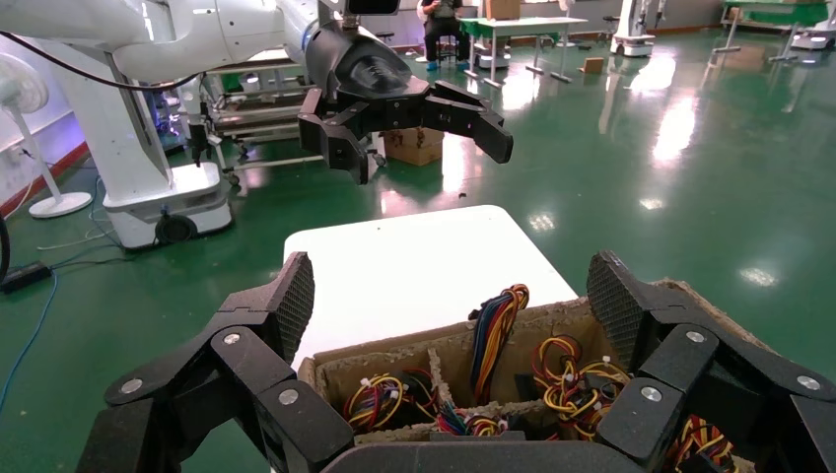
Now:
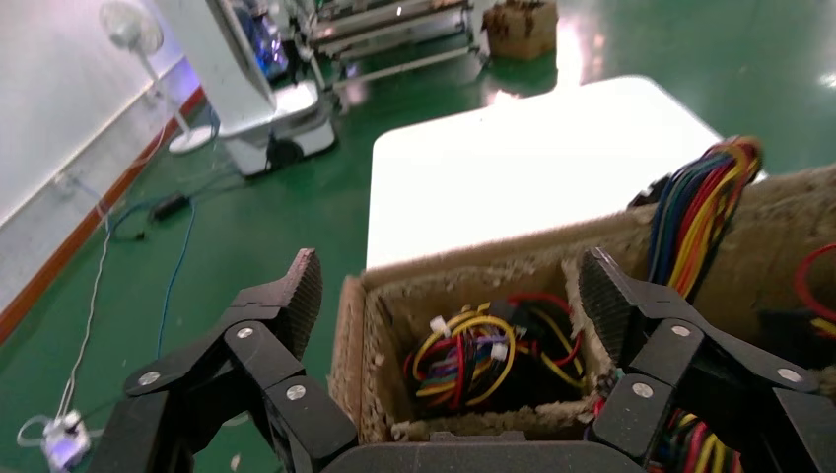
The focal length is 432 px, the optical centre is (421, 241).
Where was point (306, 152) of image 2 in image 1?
[199, 230]
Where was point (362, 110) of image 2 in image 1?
[261, 194]
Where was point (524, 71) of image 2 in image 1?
[415, 175]
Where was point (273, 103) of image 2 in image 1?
[170, 181]
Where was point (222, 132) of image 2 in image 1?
[107, 202]
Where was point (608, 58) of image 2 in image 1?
[486, 171]
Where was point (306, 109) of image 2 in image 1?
[205, 190]
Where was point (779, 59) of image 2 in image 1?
[602, 191]
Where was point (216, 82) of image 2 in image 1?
[110, 153]
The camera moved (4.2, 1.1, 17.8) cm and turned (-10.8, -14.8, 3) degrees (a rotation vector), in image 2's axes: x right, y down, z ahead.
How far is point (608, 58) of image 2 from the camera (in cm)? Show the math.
Same point in image 1: (486, 171)
Lens distortion: small
Corrected for the turn = (486, 171) rotated by (10.8, 14.8, -3) degrees = (608, 67)
Parallax in y = 67 − 58 = 9 px, too small to triangulate
Depth ≈ 255.7 cm
